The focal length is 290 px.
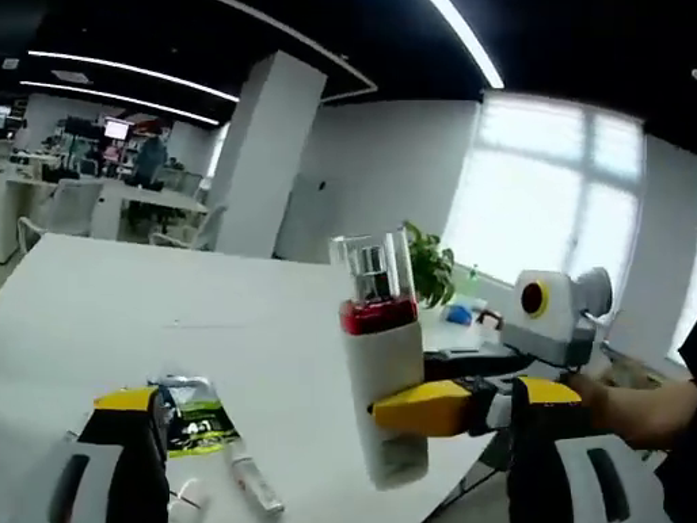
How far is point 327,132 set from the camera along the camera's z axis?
3815mm

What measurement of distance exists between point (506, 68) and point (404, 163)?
1.566m

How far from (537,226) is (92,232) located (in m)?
3.624

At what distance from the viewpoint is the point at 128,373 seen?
0.346 metres

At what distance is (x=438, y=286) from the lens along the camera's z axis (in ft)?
3.465

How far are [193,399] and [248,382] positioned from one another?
0.123m

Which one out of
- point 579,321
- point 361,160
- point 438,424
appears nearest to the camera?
point 438,424

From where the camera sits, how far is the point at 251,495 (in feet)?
0.772

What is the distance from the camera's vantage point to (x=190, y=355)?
0.475 meters

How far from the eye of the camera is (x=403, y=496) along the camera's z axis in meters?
0.305

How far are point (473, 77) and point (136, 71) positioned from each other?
521.7 centimetres

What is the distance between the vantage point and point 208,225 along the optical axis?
186.7 centimetres

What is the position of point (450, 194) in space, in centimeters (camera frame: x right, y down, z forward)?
(100.1, -64.8, 263.1)

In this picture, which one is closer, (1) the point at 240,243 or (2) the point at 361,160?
(1) the point at 240,243

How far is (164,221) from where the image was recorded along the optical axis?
3180 mm

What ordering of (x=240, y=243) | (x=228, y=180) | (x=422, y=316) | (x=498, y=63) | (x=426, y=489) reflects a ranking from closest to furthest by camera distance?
(x=426, y=489) → (x=422, y=316) → (x=498, y=63) → (x=228, y=180) → (x=240, y=243)

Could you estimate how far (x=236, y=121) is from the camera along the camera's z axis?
2.884 meters

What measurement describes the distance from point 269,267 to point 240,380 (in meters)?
0.792

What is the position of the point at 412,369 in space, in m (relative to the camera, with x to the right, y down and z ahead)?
(0.033, 0.055, 0.138)

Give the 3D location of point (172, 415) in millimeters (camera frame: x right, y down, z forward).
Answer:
(-251, 225, 315)

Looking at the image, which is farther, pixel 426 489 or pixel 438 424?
pixel 426 489

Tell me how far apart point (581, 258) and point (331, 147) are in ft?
10.756

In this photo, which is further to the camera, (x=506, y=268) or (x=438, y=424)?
(x=506, y=268)
